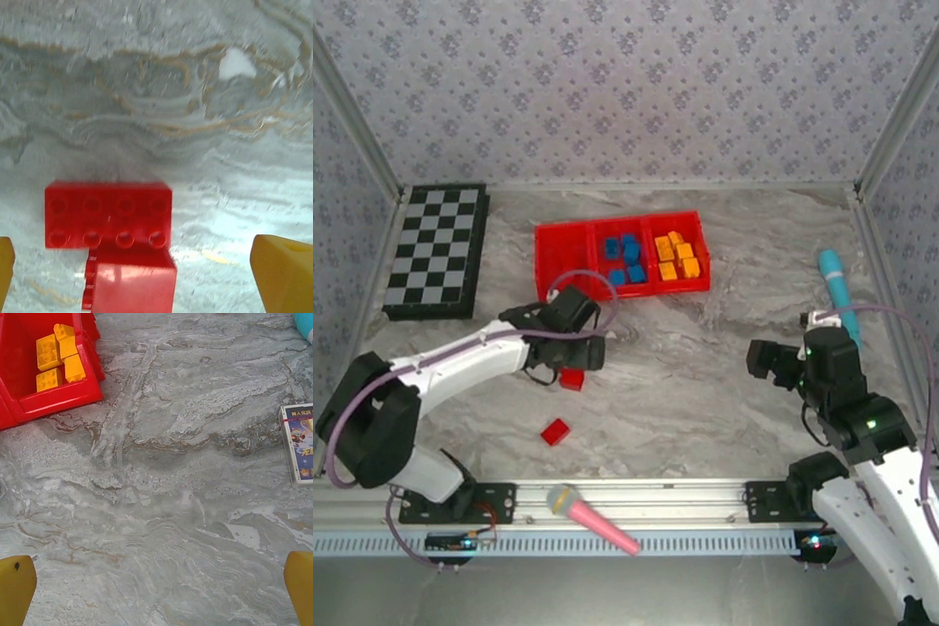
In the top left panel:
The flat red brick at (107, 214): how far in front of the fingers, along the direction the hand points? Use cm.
3.4 centimeters
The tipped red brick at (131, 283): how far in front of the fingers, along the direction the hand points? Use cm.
1.4 centimeters
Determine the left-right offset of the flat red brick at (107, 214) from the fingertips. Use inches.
0.4 inches to the left
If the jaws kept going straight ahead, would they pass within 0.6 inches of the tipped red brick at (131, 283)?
no
